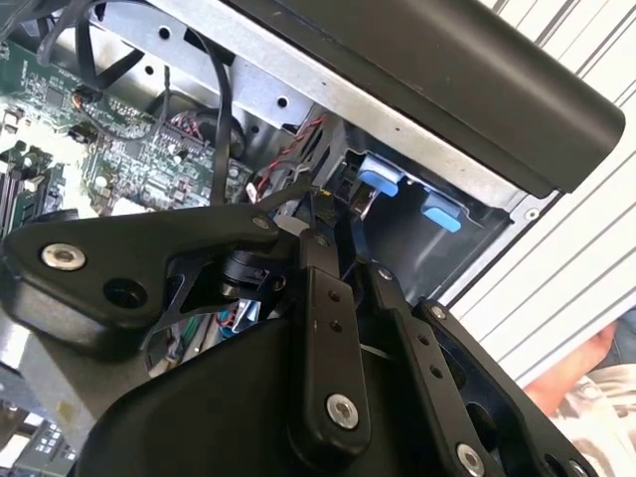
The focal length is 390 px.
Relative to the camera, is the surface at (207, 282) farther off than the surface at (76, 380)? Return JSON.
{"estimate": true}
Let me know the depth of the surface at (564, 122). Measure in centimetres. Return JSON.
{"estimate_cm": 12.6}
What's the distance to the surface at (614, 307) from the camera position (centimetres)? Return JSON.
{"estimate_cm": 38.7}
